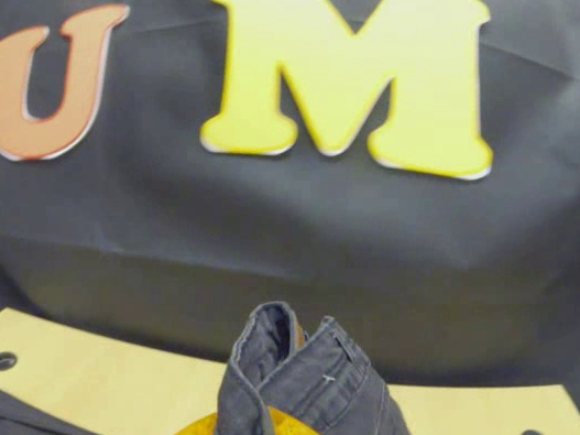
**Quick one: depth of point (145,371) (centimetres)?**
46 centimeters

**How far away does the bunched waist at (306,381) sit from the point where this was shot (centimetres)?**
16 centimeters

**Which of point (278,297) and point (280,49) is at the greater distance from the camera?**
point (278,297)

**Can you tell how far point (157,203) is from the camera (centimetres)?**
48 centimeters

**Which lies at the greater depth: point (369,424) or point (468,425)?**
point (468,425)

**Range to point (450,202) (centimetres)?**
43 centimeters

**Distance between point (278,297) and the bunched waist at (306,381) please
I need it in centimetres.**
33 centimeters

